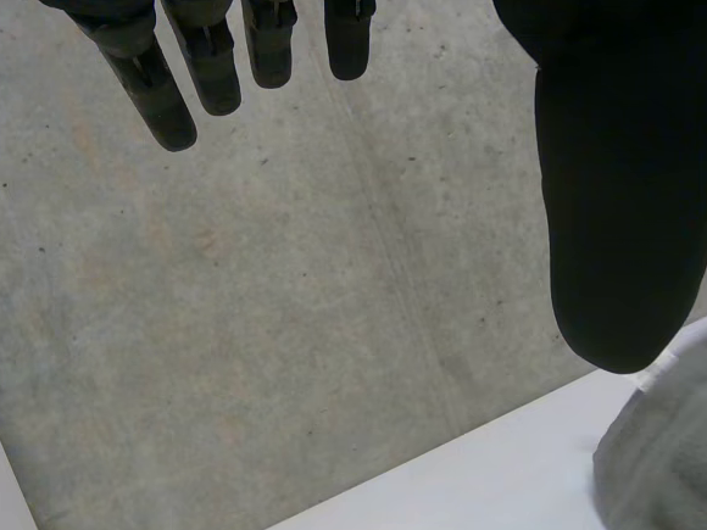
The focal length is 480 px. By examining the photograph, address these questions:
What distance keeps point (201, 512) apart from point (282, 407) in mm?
177

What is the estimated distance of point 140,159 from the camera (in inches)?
25.72

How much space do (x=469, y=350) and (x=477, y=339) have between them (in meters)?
0.02

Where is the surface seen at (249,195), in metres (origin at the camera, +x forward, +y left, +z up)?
(0.677, 0.146, 0.098)

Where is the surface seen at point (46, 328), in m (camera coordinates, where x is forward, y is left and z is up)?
(0.631, 0.399, -0.083)

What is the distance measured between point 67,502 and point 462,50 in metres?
0.85

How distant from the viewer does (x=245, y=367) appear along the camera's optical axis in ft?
2.21

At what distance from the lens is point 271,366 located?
26.85 inches

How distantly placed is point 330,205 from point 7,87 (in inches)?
17.55

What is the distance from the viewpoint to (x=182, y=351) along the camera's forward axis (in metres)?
0.66

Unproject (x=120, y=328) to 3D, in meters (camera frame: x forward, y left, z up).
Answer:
(0.646, 0.312, -0.085)

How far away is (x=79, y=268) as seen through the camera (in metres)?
0.64

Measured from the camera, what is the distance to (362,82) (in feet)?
2.32

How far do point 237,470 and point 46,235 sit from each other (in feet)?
1.33

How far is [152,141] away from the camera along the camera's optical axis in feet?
2.15

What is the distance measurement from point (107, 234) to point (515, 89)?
643 mm

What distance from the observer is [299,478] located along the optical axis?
0.69 m

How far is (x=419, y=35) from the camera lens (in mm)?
724
